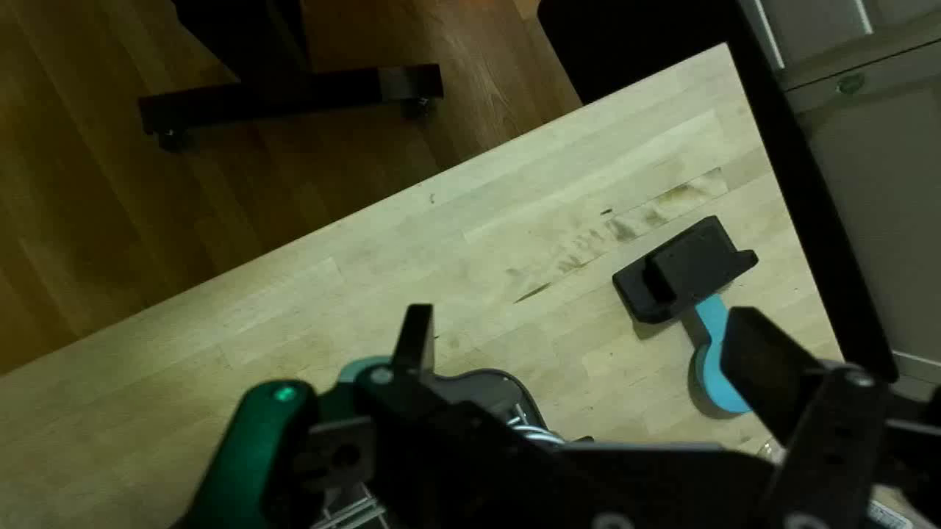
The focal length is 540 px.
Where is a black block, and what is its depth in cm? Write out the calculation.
Pixel: (684, 272)
Edge pixels: (626, 307), (731, 241)
Span in pixels = √((731 - 626)² + (307 - 241)²) = 124 px
Real span ≈ 9.8 cm
Distance = focal length · real span / span in pixels = 540 · 9.8 / 124 = 42.7 cm
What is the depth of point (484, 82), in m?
1.304
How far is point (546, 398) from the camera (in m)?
0.451
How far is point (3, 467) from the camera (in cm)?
38.6
